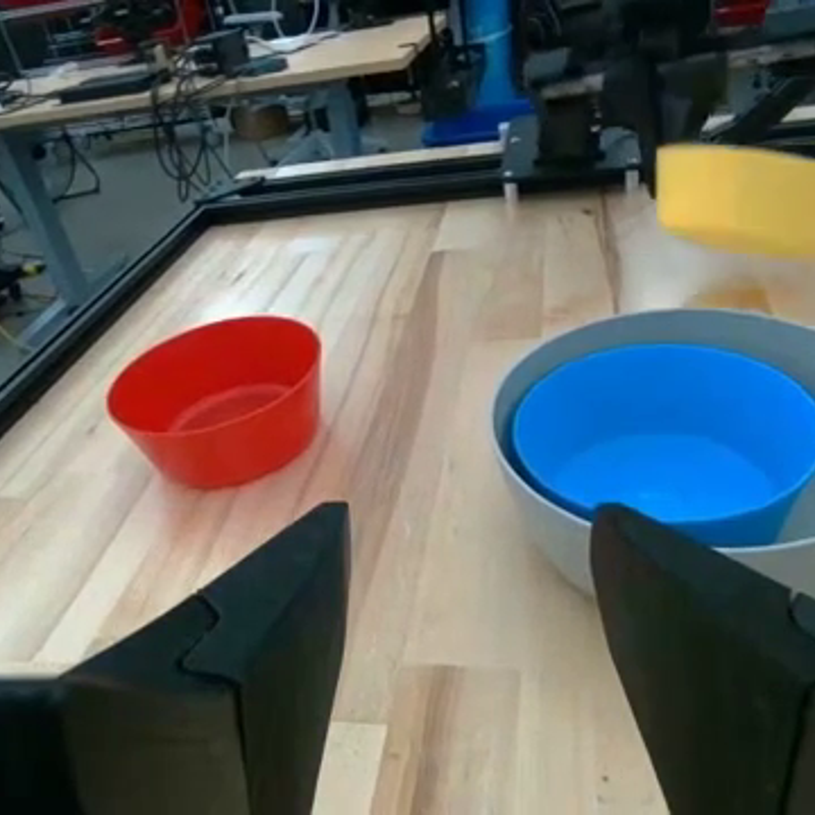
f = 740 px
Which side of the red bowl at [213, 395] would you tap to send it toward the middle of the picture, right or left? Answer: Left
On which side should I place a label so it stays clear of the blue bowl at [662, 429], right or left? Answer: Left
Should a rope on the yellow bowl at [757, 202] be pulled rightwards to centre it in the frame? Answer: No
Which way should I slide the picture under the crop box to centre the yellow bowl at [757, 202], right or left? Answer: Left
